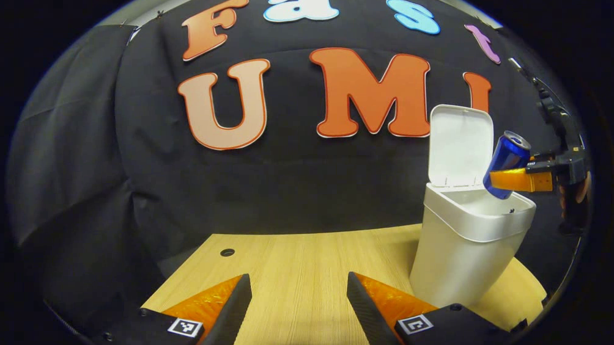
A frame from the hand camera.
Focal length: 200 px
So how far away from us is pixel (406, 251) in this picture (mm)? -> roughly 310 mm
Along the viewing direction, how far away is pixel (247, 61) (mm)? -> roughly 292 mm
how far apart pixel (351, 257) and pixel (271, 161)
I need it in mm. -> roughly 250 mm
Please report the distance between the lens and pixel (209, 133). I need it in mm. -> roughly 341 mm
Depth of pixel (271, 161) minus depth of pixel (346, 90) (mm)? -> roughly 62 mm
If I'm looking through this camera, how far away is pixel (351, 257) (mm)? -> roughly 317 mm
What's the depth to pixel (275, 89) (mm)? -> roughly 310 mm
Tell me how far it is between pixel (406, 251) and pixel (247, 61). I need it in mm. -> roughly 497 mm
